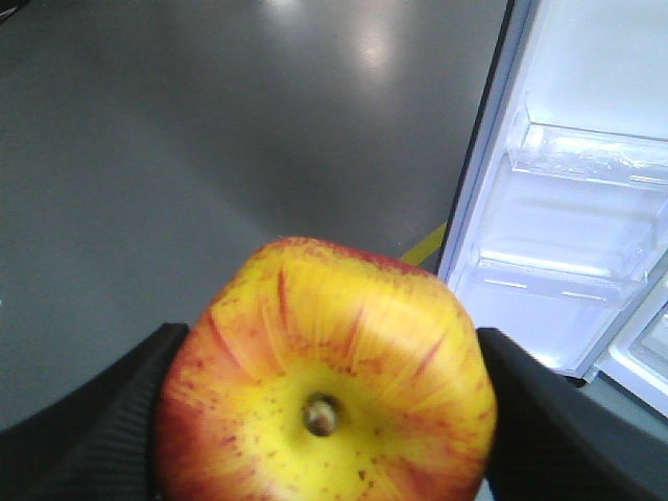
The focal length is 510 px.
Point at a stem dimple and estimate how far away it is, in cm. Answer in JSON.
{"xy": [320, 409], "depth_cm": 9.8}
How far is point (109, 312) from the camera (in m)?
1.368
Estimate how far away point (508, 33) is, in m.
0.669
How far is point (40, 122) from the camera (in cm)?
193.5
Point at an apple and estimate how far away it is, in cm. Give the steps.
Location: (328, 380)
Edge pixels: (169, 368), (484, 368)
Apparent size = 484 - 169 = 315 px
Real size ≈ 6.0 cm
Distance = focal length * real size / apparent size = 510 * 6.0 / 315 = 9.7 cm
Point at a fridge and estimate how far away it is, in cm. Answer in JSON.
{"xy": [555, 256], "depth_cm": 93.6}
